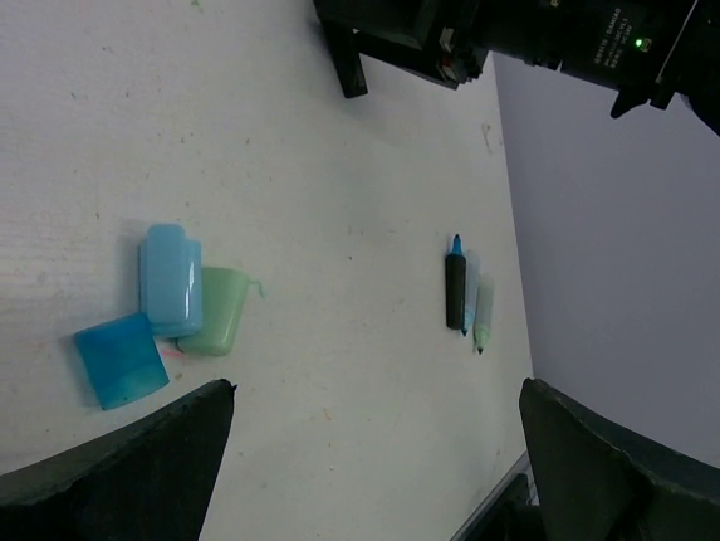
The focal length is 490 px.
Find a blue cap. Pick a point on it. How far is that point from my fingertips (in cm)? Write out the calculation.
Where the fingertips would meet: at (382, 386), depth ≈ 14.8 cm
Blue cap: at (118, 351), depth ≈ 17.9 cm
Forward = object depth - fingertip depth = 17.9 - 14.8 = 3.1 cm
Right of the fingertips ≈ -9.9 cm
Down from the fingertips ≈ -0.7 cm
Distance = √(forward² + right² + down²) = √(3.1² + (-9.9)² + (-0.7)²) = 10.4 cm
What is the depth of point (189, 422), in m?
0.112
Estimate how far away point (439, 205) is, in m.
0.499
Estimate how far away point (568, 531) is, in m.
0.107
